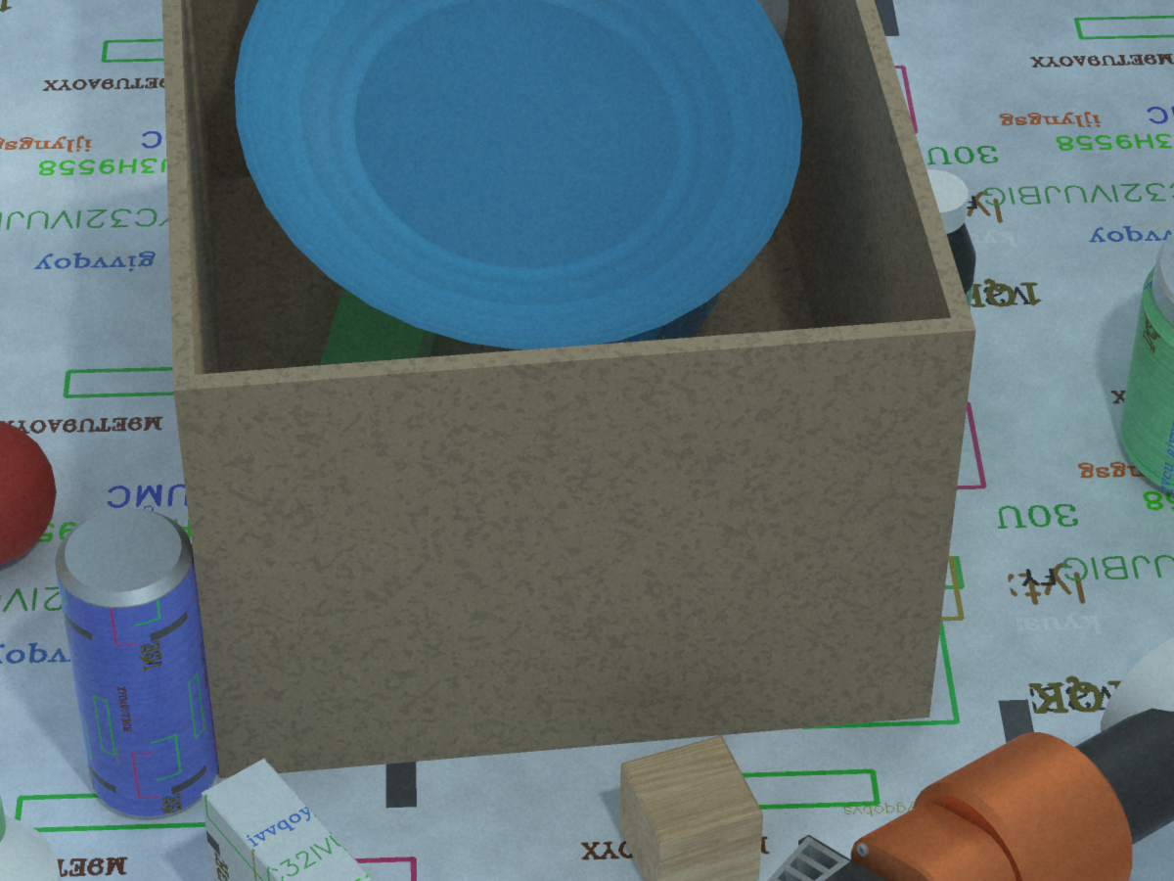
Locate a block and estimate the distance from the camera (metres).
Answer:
[691,814], 1.228 metres

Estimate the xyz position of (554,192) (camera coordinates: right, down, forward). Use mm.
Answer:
(-14, -104, 1311)

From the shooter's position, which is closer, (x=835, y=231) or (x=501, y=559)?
(x=501, y=559)

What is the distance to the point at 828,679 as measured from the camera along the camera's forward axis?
51.14 inches

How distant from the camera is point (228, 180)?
1.58 metres

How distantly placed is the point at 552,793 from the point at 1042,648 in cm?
22.7

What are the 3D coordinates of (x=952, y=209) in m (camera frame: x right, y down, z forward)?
(0.161, -0.102, 1.378)

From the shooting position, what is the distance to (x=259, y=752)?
4.229ft

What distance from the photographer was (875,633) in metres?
1.28

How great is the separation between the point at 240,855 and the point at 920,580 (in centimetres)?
29.7

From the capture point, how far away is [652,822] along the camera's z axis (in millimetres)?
1226

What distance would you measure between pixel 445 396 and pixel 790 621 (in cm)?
19.5

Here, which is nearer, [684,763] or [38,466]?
[684,763]

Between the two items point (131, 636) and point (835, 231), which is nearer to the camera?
point (131, 636)

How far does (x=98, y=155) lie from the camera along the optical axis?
1596 millimetres

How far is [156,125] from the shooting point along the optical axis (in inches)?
63.52

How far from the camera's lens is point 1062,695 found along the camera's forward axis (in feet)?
4.37

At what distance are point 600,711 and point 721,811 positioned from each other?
8.9cm
